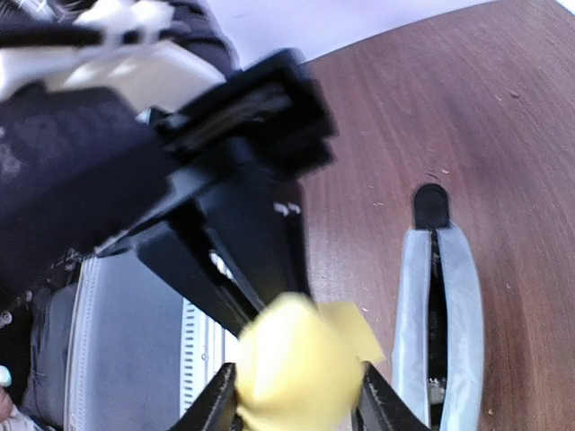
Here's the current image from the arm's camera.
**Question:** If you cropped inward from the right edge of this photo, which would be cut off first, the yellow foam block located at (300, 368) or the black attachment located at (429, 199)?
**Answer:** the black attachment

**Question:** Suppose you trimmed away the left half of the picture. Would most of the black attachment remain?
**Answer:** yes

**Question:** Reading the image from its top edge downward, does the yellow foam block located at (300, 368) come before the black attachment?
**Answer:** no

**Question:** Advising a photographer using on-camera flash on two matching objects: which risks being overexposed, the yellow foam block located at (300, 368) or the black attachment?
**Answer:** the yellow foam block

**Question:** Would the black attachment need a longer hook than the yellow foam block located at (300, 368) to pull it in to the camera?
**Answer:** yes

